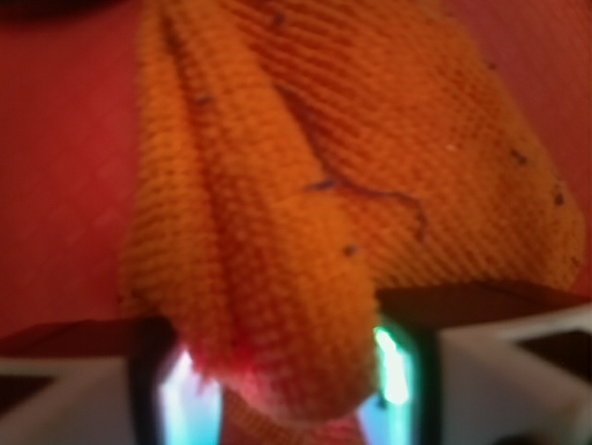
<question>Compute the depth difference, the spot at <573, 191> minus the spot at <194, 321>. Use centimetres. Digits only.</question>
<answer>2.5</answer>
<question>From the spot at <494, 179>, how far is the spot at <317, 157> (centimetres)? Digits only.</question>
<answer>4.3</answer>
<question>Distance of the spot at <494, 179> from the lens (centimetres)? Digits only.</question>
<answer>7.3</answer>
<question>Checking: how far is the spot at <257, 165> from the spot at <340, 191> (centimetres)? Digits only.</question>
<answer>1.9</answer>
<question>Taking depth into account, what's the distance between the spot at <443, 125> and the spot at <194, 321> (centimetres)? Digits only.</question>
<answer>7.0</answer>
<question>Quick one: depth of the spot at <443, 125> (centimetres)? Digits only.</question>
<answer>7.1</answer>
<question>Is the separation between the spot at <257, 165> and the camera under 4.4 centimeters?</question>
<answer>no</answer>
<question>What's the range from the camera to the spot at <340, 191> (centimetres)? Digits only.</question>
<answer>6.7</answer>
